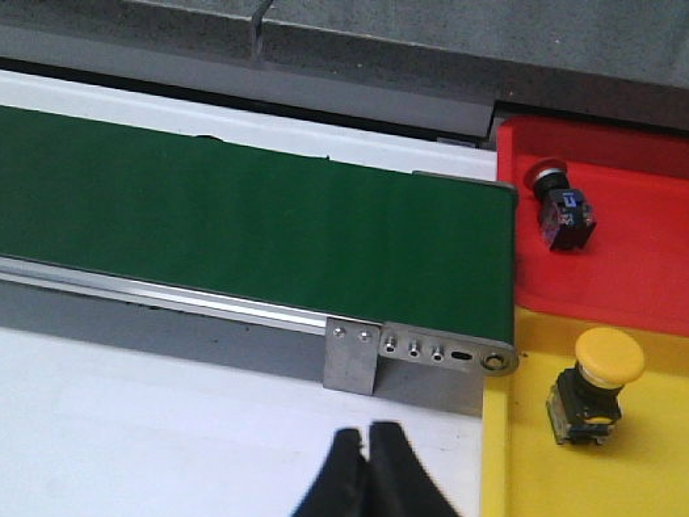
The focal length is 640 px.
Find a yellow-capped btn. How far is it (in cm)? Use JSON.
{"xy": [583, 410], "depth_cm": 37.8}
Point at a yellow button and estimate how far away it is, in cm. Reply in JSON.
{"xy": [612, 361], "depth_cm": 35.6}
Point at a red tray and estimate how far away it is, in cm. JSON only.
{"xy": [683, 256], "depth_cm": 53.3}
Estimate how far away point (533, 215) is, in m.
0.556
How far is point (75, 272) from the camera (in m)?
0.390
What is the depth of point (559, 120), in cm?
60.0
